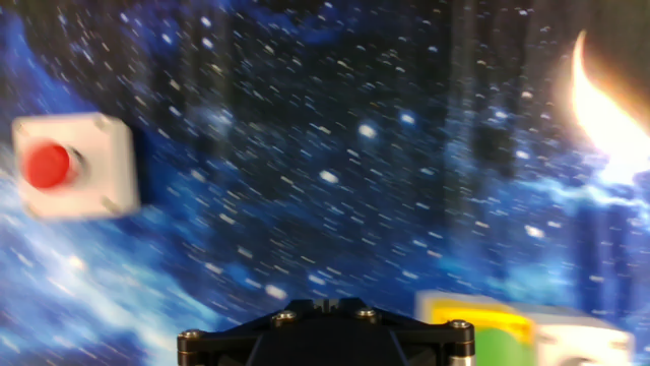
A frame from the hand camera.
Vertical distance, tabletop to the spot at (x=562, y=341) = 0.7 inches.
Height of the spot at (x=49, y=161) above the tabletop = 1.6 inches.
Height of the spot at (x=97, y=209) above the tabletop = 0.6 inches.
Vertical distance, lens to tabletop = 15.4 inches.
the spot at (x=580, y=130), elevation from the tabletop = 0.0 inches.
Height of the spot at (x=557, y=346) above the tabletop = 0.7 inches.
